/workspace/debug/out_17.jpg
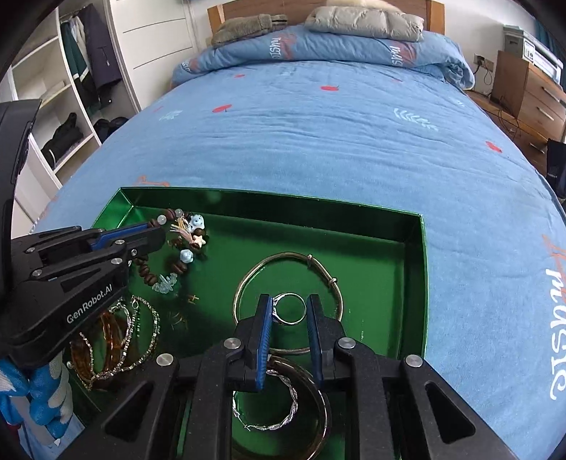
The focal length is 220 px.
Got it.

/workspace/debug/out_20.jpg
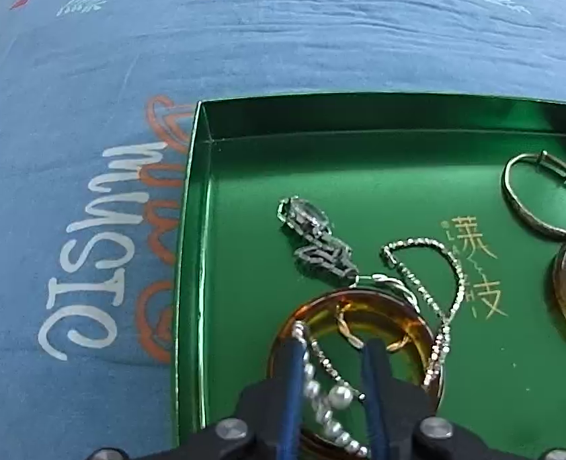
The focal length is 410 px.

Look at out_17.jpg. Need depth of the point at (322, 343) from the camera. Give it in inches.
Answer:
I'd estimate 2.9 inches.
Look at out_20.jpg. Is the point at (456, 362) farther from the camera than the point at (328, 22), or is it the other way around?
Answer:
Probably the point at (328, 22).
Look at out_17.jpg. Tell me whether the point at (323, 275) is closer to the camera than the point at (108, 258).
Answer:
No
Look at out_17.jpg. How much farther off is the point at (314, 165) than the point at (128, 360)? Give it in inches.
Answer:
About 4.6 inches further away.
